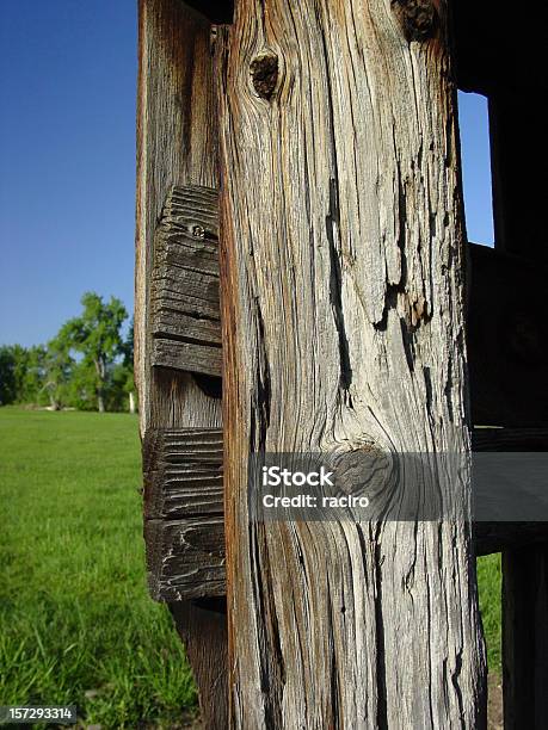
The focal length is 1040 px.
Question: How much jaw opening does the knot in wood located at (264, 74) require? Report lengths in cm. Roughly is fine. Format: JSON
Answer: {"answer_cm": 2}

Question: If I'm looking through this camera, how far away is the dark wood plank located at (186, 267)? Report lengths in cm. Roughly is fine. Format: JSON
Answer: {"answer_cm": 81}

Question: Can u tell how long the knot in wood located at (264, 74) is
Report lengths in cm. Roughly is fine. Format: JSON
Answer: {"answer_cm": 3}

